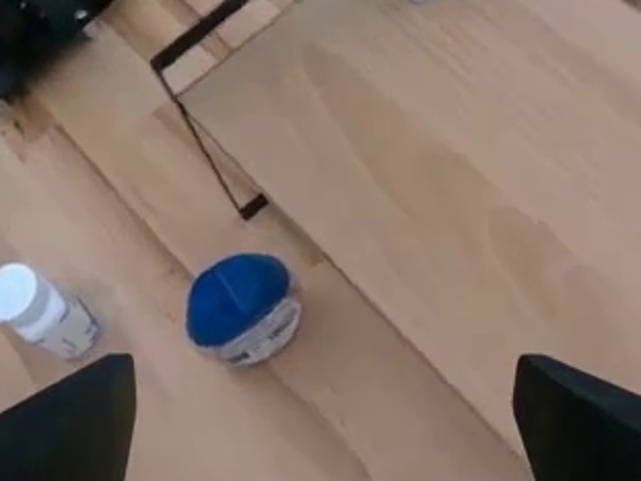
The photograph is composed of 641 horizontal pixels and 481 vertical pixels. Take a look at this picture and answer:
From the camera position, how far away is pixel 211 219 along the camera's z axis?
1.666 ft

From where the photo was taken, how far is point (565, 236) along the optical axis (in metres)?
0.304

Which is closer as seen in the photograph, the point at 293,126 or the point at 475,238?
the point at 475,238

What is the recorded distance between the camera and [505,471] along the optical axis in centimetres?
40.5

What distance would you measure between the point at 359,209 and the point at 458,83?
84 millimetres

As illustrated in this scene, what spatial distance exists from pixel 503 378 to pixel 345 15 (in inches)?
8.38

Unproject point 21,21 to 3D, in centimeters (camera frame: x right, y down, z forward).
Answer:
(-26.0, -19.0, 56.8)

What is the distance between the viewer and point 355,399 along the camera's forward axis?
43.6cm

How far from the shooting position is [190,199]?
1.701ft

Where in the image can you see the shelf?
(501, 157)

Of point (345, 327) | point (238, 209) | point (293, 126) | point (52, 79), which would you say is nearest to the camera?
point (293, 126)

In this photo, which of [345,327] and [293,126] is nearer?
[293,126]

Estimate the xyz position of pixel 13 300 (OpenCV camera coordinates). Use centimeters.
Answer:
(-20.0, 3.9, 41.8)

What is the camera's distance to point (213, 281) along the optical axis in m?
0.382

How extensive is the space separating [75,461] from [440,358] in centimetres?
22.9

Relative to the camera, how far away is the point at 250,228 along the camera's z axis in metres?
0.500

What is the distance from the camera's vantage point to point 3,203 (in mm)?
547

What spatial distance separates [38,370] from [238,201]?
19.6 centimetres
